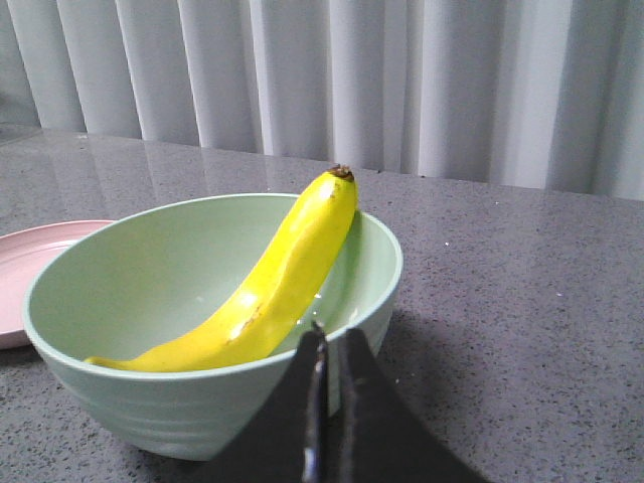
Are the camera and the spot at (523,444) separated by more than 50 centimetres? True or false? False.
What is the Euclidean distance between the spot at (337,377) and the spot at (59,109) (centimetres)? 109 centimetres.
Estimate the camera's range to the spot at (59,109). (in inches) 40 inches.
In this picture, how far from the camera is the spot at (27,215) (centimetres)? 60 centimetres.
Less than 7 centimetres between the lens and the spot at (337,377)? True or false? False.
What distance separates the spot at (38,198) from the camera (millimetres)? 654 millimetres.
